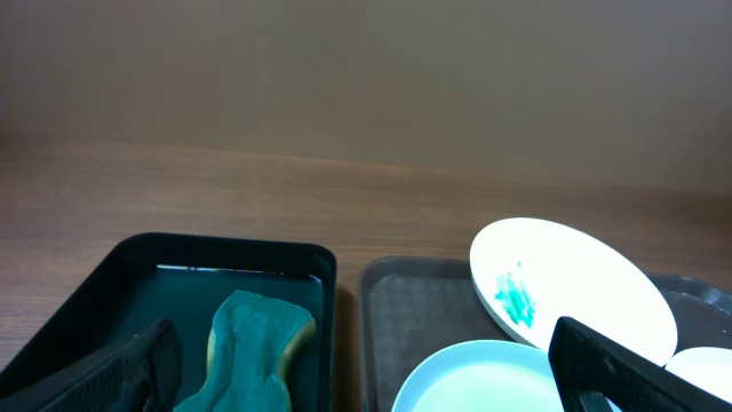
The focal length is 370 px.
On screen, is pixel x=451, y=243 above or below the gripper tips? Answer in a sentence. In the frame, pixel x=451, y=243 is above the gripper tips.
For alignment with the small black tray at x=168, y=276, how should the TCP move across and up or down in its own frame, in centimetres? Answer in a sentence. The in-plane displacement from the gripper axis to the small black tray at x=168, y=276 amounts to 17.9 centimetres to the left and 13.1 centimetres down.
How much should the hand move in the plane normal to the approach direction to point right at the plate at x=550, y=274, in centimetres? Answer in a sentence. To line the gripper up with the plate at x=550, y=274 in its own frame, it should move 19.2 centimetres to the right and 16.0 centimetres down.
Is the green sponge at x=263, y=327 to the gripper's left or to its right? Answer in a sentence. To bring the tool in line with the green sponge at x=263, y=327, nudge it left.
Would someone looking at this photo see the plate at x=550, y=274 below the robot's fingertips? No.
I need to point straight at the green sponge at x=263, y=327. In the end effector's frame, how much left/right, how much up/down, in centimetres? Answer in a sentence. The sideways and vertical offset from the gripper's axis to the green sponge at x=263, y=327 is 7.3 centimetres to the left and 12.2 centimetres down.
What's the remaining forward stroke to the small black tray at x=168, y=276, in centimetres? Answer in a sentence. The approach-axis offset between the TCP and the small black tray at x=168, y=276 is 20.2 centimetres.
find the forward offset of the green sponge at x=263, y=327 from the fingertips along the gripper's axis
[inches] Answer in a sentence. To be level with the green sponge at x=263, y=327, the gripper must still advance 5.1 inches.
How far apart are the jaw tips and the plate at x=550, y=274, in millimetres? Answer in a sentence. The Euclidean distance from the gripper fingertips to the plate at x=550, y=274 is 350 millimetres.
